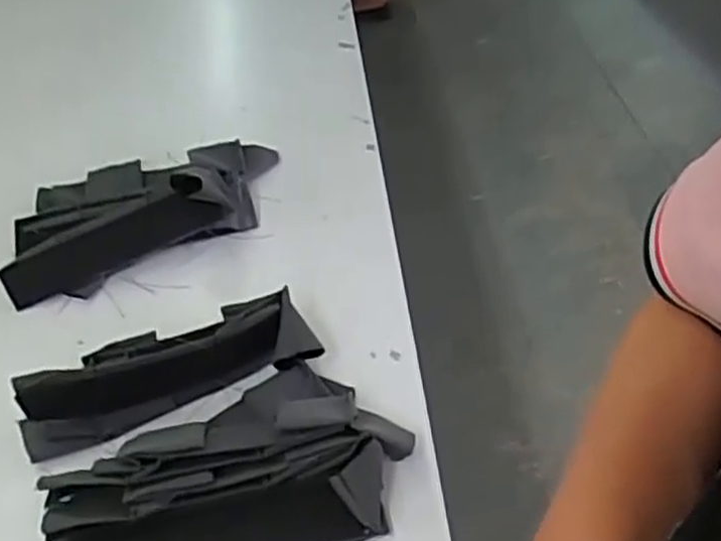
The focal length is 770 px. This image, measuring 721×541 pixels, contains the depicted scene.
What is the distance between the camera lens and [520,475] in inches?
53.50

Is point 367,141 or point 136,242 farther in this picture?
point 367,141

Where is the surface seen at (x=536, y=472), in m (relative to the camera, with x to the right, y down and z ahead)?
(0.312, 0.359, 1.365)

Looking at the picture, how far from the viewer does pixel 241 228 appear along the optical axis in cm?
69.1

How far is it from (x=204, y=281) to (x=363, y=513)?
0.280m

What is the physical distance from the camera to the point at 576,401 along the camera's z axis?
4.792ft

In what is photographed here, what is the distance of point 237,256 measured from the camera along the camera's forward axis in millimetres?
685

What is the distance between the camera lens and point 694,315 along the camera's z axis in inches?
14.11

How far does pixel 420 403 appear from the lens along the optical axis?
533mm

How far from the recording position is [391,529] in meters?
0.474

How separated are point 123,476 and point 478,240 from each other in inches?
51.48

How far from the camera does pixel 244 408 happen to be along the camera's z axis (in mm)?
535

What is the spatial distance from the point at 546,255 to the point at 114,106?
974 millimetres

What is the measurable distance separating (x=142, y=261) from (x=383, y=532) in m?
0.327

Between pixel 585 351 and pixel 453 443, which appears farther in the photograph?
pixel 585 351

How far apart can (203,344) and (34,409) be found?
4.84 inches

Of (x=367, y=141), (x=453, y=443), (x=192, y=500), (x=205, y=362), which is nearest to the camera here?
(x=192, y=500)

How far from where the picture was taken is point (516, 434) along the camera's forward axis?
1.398 meters

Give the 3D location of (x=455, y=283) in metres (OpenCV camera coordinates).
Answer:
(0.194, 0.027, 1.570)

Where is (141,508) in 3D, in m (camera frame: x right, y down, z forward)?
(-0.129, 0.140, 0.456)

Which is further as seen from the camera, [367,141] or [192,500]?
[367,141]

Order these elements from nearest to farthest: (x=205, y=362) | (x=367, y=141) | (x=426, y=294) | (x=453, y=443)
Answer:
1. (x=205, y=362)
2. (x=367, y=141)
3. (x=453, y=443)
4. (x=426, y=294)

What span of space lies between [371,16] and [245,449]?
7.294 feet
